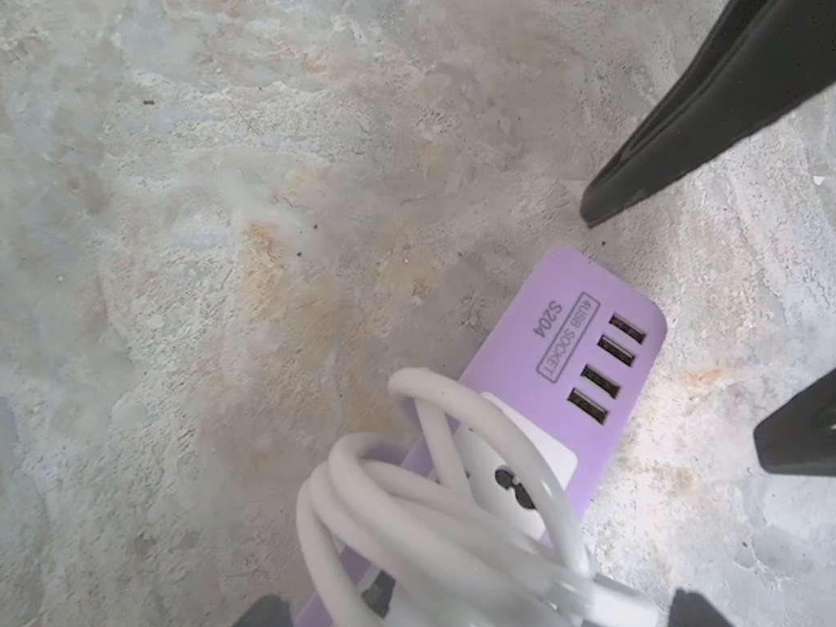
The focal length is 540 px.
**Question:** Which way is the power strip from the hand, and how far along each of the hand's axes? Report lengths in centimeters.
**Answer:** Should be 2.2 cm to the right, 0.6 cm up and 6.7 cm forward.

